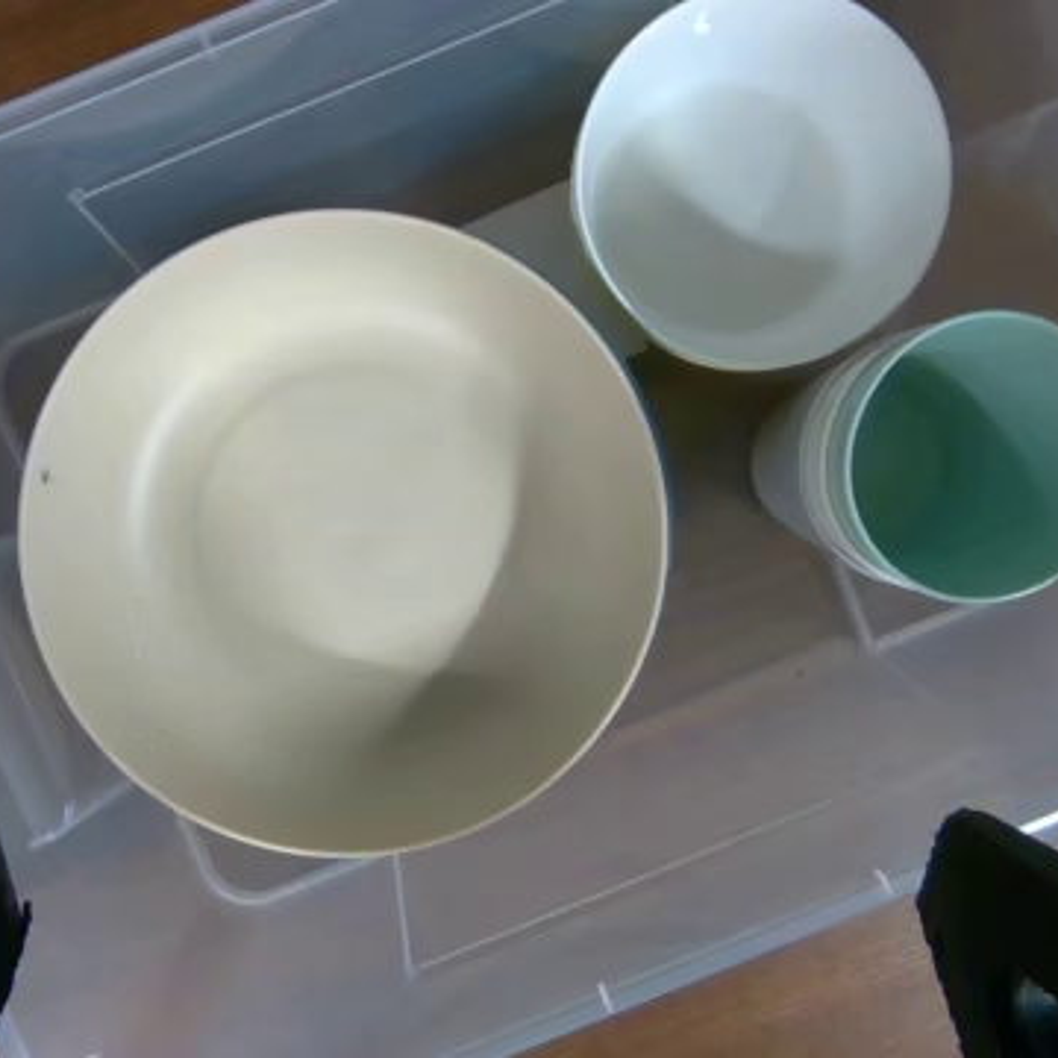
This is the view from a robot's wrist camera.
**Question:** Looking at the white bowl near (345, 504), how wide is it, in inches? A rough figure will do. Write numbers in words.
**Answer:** eight inches

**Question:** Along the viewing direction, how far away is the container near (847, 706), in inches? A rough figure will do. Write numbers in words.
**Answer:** fifteen inches

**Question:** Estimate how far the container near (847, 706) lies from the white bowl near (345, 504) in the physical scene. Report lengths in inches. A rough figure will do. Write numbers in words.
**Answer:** nine inches

